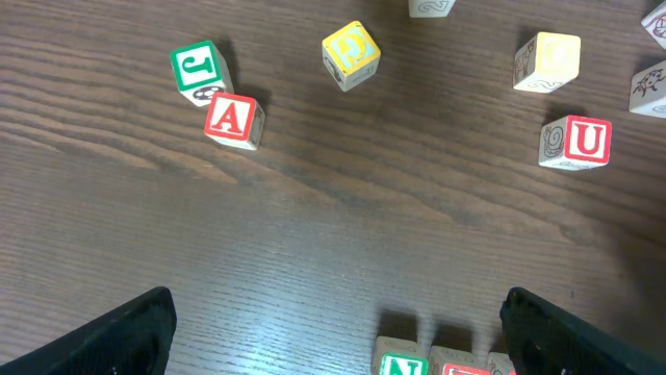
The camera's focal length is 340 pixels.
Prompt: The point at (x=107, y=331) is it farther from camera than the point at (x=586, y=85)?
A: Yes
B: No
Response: B

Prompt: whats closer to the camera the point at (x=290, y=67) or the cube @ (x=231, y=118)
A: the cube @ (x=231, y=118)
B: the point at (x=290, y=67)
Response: A

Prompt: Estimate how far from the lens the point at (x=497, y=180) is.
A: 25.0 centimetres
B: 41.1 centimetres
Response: A

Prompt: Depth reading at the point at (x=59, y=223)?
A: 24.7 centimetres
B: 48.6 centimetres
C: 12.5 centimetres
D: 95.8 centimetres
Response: A

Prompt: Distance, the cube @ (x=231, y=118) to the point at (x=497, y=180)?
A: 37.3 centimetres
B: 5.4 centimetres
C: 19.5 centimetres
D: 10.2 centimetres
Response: C

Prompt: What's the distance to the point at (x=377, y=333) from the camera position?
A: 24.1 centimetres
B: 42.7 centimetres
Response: A

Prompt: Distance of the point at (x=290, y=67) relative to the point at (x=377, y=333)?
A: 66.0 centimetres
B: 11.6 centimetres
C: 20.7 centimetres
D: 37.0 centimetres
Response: C

